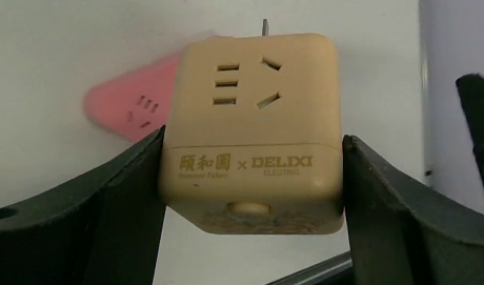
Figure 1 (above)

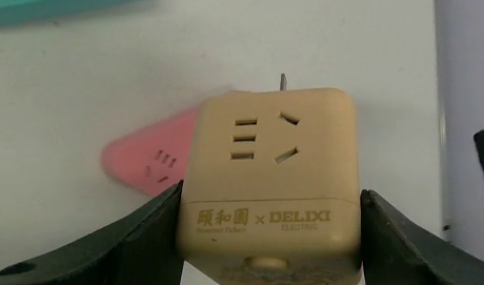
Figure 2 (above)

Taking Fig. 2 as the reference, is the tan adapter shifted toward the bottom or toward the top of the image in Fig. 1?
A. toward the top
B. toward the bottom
A. toward the top

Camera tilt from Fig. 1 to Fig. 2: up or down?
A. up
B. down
A. up

